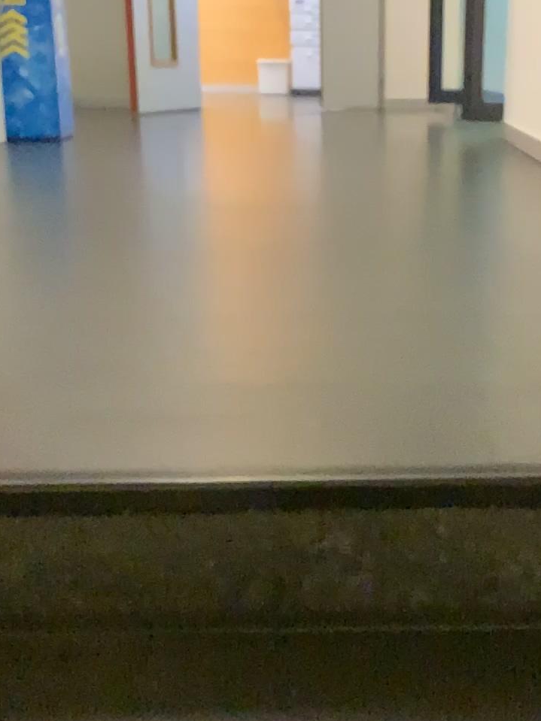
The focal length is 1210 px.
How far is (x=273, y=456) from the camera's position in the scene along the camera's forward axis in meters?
1.30

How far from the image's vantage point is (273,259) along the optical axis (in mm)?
2531

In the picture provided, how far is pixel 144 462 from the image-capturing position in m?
1.30

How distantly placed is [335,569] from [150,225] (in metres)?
1.82

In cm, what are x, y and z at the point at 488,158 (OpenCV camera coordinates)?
(83, -77, 457)

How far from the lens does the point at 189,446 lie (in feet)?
4.46

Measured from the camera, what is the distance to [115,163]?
4.26m

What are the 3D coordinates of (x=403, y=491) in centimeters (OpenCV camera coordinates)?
(14, 13, 124)

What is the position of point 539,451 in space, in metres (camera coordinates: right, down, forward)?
(0.29, 0.10, 1.30)

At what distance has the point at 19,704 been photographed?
45.5 inches

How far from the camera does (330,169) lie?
4.12 meters

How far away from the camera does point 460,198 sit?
3487 millimetres

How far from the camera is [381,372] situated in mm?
1654
